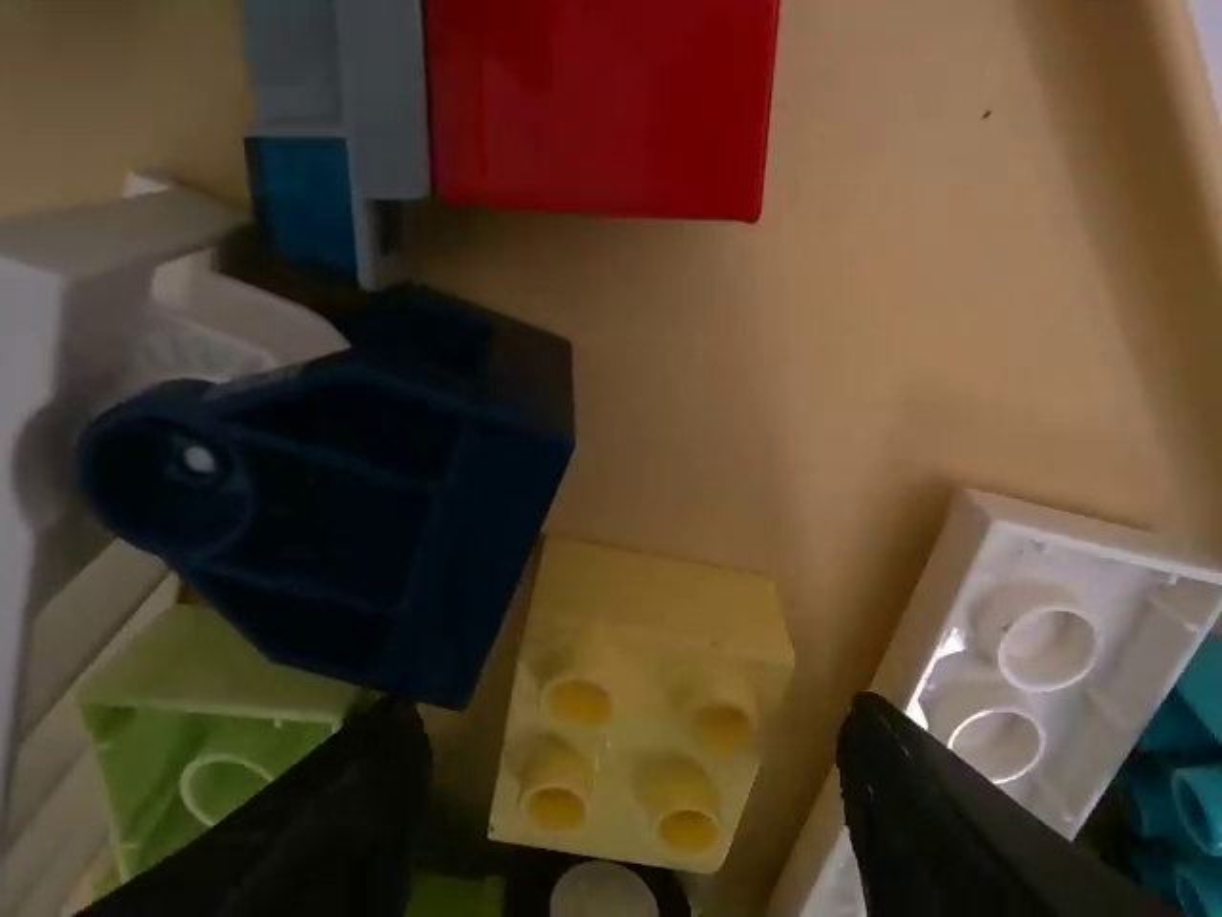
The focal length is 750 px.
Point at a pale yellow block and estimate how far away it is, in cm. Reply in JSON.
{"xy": [640, 709], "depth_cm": 9.0}
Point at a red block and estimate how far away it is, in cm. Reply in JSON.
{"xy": [602, 98], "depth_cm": 6.1}
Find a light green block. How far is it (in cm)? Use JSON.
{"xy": [212, 734], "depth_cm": 8.6}
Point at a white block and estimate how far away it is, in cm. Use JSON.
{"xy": [1012, 669], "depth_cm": 9.9}
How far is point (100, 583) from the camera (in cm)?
7.1
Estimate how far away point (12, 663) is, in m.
0.06
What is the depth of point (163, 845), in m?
0.09
